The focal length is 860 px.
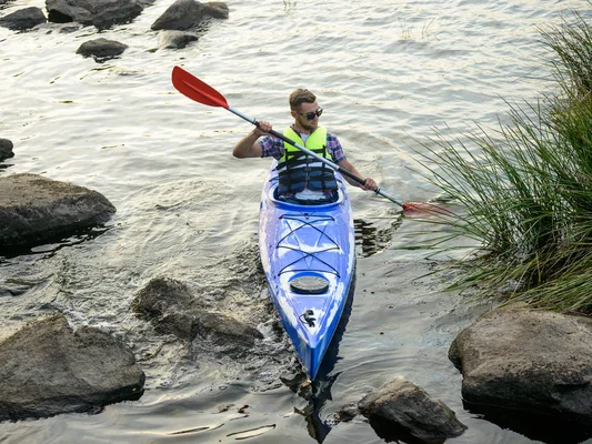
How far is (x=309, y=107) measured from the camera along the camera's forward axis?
6.65m

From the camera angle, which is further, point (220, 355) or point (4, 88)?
point (4, 88)

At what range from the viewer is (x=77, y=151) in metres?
9.54

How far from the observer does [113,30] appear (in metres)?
14.5

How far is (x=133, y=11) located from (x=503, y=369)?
12485mm

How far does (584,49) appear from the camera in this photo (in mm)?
7657

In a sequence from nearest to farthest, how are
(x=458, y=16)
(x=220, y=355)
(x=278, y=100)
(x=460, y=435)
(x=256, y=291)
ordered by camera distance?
(x=460, y=435) < (x=220, y=355) < (x=256, y=291) < (x=278, y=100) < (x=458, y=16)

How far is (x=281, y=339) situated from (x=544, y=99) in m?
4.87

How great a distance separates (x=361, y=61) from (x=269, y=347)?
6.86 meters

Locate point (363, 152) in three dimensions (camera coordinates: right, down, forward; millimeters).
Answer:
(715, -733, 9035)

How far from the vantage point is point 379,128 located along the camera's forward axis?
9495 mm

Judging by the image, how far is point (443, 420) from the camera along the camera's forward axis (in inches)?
173

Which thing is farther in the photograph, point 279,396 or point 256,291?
point 256,291

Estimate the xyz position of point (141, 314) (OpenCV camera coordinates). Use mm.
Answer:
(-1067, 641, 5924)

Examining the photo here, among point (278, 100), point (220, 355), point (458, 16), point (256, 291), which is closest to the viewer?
point (220, 355)

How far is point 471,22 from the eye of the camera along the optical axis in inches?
482

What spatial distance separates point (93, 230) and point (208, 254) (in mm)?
1156

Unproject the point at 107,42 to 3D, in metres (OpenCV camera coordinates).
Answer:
(-2.88, -2.73, 13.06)

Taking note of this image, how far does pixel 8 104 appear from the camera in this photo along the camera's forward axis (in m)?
11.2

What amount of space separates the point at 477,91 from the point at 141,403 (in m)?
6.34

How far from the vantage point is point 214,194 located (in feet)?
27.2

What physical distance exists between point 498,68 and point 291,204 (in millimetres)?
4856

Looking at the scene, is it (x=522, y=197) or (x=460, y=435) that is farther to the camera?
(x=522, y=197)
